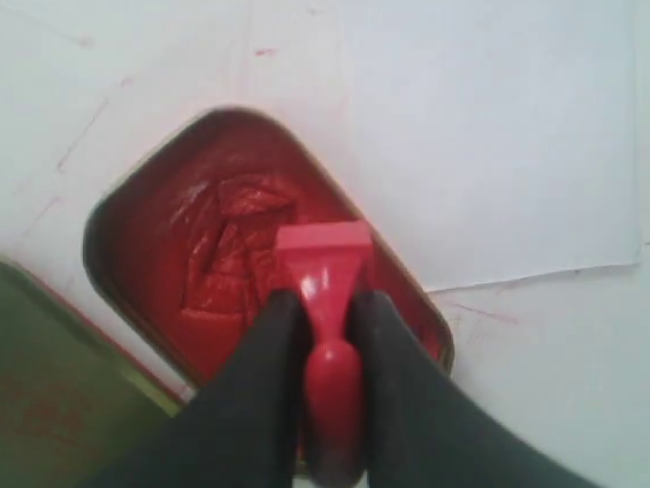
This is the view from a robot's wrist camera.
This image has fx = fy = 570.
The red stamp at [323, 260] — depth? Report lengths in centimeters. Answer: 11.4
What's the z-distance of the white paper at [476, 120] from the camera? Report lengths in centimeters. Answer: 21.8
Looking at this photo, what's the depth of the surface at [167, 205]? Report lengths in centimeters. Answer: 20.3
Is the surface at [645, 328] nearer the camera than the surface at [262, 444], or is it the reverse? Answer: surface at [262, 444]
What's the depth of the surface at [18, 259] in this frame? Report lengths in centimeters. Answer: 21.0
What's the z-distance of the surface at [464, 222] from the camera? Report lengths in centimeters. Answer: 22.6
Need depth of the surface at [235, 2] from the camera. Report lengths in centimeters. Answer: 20.2
